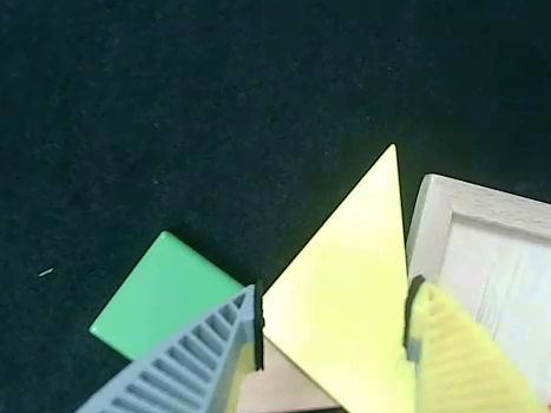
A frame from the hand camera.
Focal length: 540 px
In this image, the depth of point (420,220) is roughly 0.161 m.
The nearer to the camera, of point (471,196) and point (230,330), is point (230,330).
Point (230,76) sits 0.159 m from the camera.
